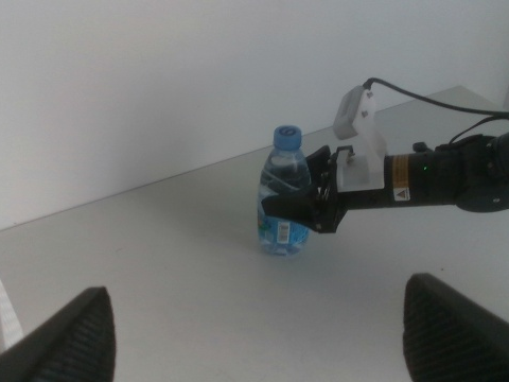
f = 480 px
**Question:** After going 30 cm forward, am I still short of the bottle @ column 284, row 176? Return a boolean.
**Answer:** True

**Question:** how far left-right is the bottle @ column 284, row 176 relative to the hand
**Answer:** Right: 0.037 m.

